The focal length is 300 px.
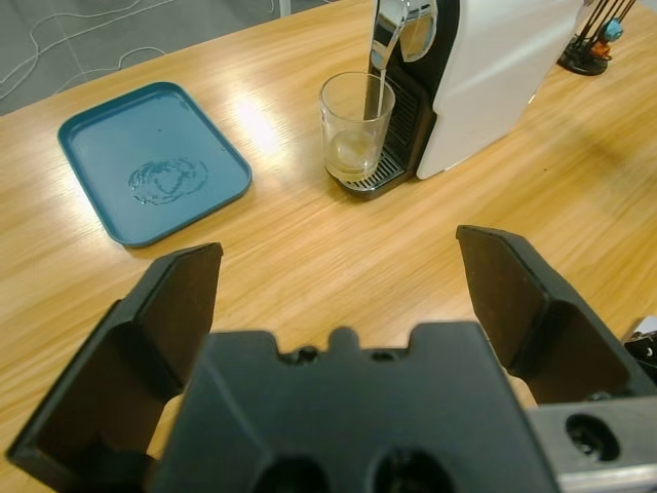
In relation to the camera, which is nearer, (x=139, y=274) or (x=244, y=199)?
(x=139, y=274)

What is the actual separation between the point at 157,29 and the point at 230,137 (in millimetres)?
2030

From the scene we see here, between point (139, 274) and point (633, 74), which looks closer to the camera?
point (139, 274)

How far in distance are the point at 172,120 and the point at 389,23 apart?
314 mm

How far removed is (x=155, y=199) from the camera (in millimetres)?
356

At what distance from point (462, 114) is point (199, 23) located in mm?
2189

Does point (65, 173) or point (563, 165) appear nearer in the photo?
point (65, 173)

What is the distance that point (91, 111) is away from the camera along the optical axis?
0.40 meters

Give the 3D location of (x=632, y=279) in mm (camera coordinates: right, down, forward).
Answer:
(342, 16, 344)

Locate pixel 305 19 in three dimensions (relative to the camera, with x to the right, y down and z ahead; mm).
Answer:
(-53, -440, 539)

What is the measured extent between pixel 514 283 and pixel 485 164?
38.4 cm

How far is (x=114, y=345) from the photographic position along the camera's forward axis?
6.9cm

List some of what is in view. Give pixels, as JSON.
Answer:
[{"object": "glass", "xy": [356, 127]}]

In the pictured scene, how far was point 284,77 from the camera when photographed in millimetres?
467

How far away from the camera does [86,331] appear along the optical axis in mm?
289

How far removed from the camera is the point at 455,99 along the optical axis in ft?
0.93

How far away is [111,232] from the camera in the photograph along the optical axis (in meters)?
0.33

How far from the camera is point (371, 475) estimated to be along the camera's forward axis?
3.9 centimetres
